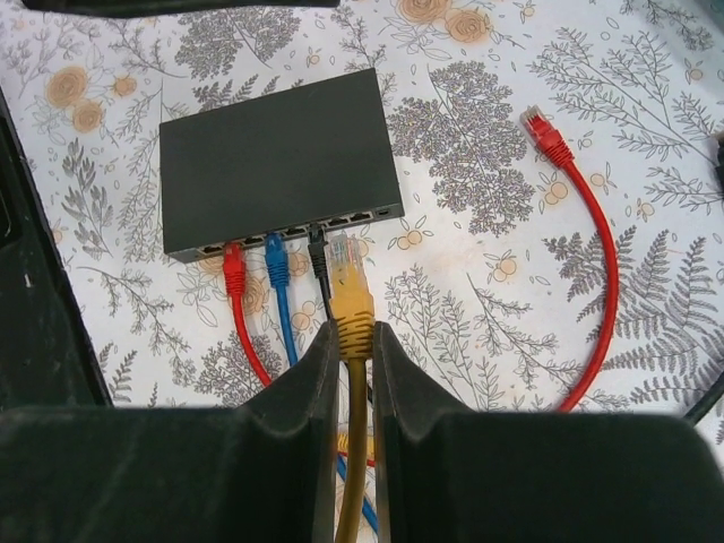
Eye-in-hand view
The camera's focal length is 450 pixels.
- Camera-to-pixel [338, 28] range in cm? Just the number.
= 34.0
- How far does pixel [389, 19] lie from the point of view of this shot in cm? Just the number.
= 33.4
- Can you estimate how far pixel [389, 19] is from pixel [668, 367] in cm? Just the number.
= 30.0
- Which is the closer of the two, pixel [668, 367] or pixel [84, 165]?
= pixel [668, 367]
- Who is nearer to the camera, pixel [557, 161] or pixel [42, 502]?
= pixel [42, 502]
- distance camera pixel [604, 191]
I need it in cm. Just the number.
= 27.6
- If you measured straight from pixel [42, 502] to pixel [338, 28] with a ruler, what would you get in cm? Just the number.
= 37.2
